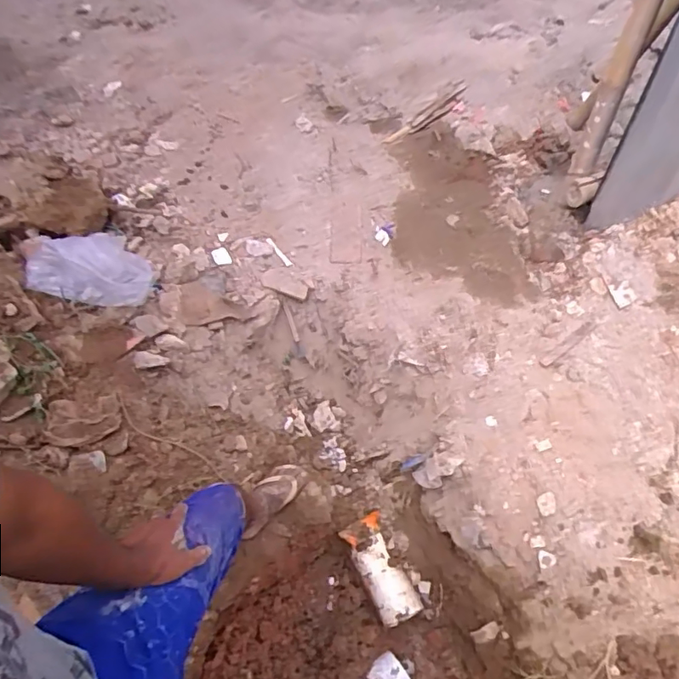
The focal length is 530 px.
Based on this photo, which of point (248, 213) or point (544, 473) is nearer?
point (544, 473)

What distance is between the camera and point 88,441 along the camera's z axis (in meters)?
1.149

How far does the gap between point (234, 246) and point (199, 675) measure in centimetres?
108.4

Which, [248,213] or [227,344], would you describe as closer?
[227,344]

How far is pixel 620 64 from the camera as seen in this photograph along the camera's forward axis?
137.8 centimetres

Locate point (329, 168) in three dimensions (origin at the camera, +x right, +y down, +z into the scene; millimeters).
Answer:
(-31, -550, 1717)

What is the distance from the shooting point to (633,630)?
1.092 metres

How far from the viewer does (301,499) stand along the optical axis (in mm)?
1368

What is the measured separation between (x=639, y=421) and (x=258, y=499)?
964mm

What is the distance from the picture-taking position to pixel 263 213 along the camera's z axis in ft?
5.260

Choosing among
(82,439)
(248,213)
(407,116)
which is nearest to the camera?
(82,439)

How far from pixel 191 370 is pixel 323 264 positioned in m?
0.485

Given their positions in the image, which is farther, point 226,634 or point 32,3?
point 32,3

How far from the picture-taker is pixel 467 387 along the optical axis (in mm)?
1418

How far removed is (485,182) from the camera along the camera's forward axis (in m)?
1.741

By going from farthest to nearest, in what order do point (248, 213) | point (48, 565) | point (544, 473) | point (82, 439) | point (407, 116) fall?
point (407, 116)
point (248, 213)
point (544, 473)
point (82, 439)
point (48, 565)

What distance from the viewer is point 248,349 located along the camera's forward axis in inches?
56.89

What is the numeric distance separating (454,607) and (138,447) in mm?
910

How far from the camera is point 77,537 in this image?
0.506m

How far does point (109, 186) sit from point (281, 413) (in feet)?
2.637

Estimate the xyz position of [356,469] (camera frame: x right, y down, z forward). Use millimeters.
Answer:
(50, 370, 1525)

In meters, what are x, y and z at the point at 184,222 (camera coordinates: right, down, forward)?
(-0.443, -0.334, 1.527)

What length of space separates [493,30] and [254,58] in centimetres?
106.6
